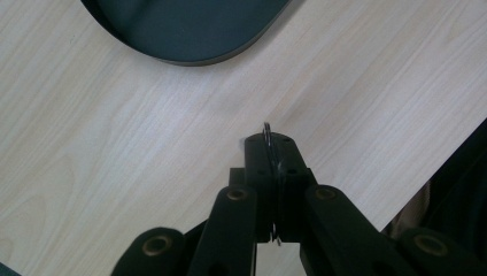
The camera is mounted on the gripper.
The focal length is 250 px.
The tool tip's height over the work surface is 0.092 m.
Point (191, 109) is 0.000 m above the work surface.
